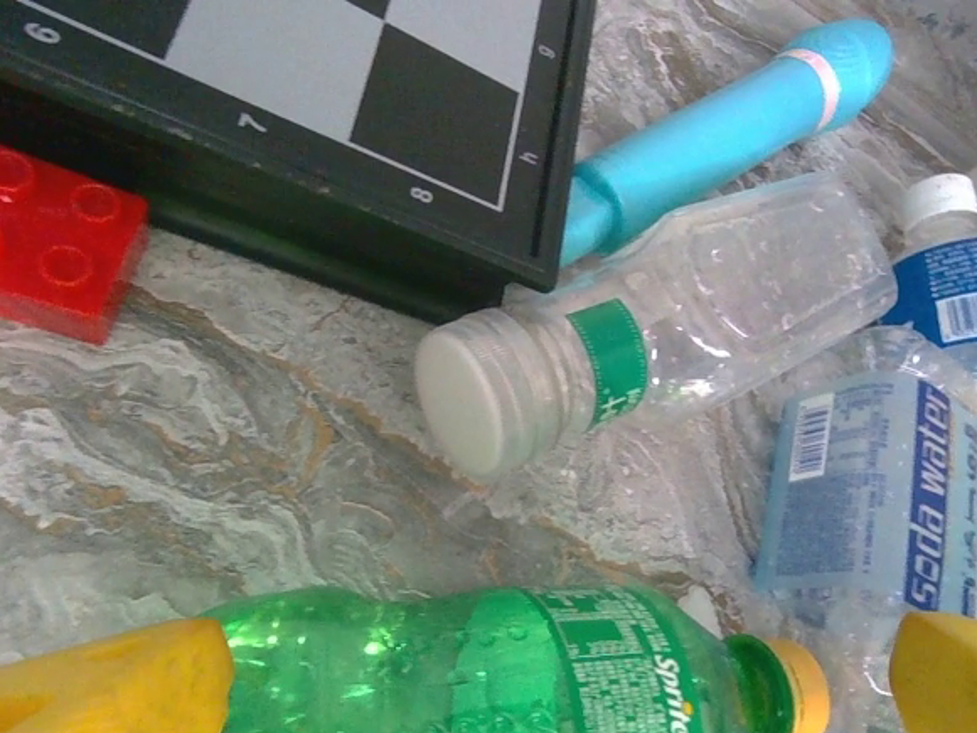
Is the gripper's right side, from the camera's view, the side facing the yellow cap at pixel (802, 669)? Yes.
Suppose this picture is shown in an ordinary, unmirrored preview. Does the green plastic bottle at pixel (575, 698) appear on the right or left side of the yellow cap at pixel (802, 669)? Left.
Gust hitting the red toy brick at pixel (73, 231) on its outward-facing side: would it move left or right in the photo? Right.
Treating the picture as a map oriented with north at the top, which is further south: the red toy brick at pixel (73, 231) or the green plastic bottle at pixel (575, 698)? The green plastic bottle.
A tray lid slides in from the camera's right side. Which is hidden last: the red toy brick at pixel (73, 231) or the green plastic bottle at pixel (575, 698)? The red toy brick.
